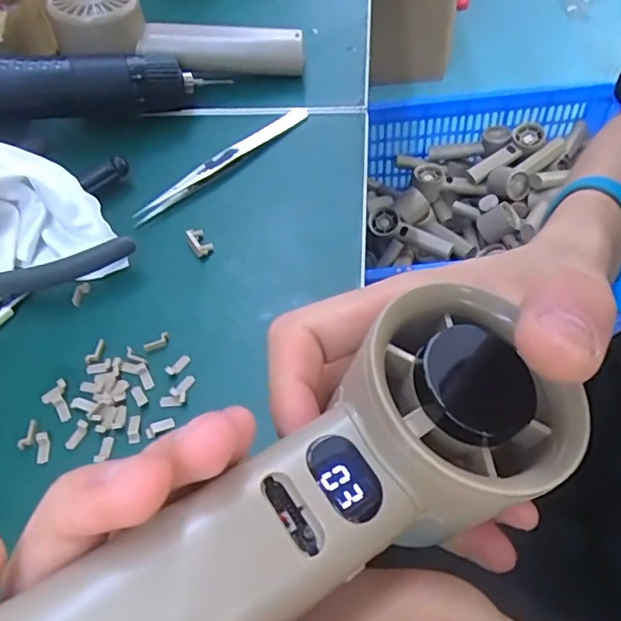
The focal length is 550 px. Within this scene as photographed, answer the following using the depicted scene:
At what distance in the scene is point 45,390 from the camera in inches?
10.04

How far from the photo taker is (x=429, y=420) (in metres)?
0.14

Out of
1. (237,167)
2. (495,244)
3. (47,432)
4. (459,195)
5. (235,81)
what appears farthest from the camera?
(459,195)

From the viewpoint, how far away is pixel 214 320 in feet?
0.89

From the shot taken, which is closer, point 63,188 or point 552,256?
point 552,256

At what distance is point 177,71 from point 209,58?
27mm

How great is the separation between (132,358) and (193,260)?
63 millimetres

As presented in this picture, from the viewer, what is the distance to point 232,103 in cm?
36.4

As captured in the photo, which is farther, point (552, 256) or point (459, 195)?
point (459, 195)

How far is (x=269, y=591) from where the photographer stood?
11.4 centimetres

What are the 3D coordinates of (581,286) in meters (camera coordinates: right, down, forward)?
(0.066, -0.006, 0.134)

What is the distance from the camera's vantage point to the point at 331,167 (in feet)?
1.10

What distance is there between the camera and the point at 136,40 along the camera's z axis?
1.168 feet

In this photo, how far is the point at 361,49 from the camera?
0.39m

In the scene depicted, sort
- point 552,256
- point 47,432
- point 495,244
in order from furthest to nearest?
point 495,244, point 47,432, point 552,256

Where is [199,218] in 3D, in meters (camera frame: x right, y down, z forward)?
(-0.062, -0.052, 0.309)

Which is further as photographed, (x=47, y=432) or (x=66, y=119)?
(x=66, y=119)

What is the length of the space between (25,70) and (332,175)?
18.6 cm

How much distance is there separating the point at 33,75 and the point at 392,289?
267 mm

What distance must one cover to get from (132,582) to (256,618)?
25 mm

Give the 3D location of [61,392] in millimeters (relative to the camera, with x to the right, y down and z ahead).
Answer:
(-112, 37, 253)

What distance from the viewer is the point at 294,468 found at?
0.417 feet

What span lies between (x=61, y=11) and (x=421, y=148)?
84.6 centimetres
